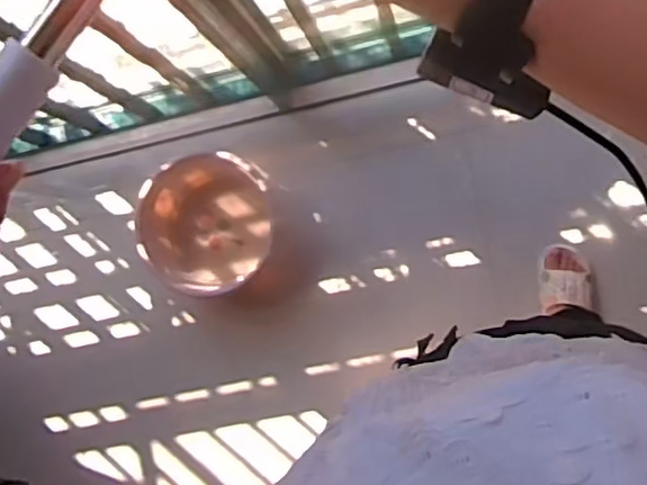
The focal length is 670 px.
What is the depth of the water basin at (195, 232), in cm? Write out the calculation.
Edge pixels: (204, 153), (204, 296)
Actual size: about 30.6 cm
Apparent size = 296 - 153 = 143 px
Depth = focal length * actual size / apparent size = 670 * 30.6 / 143 = 143.4 cm
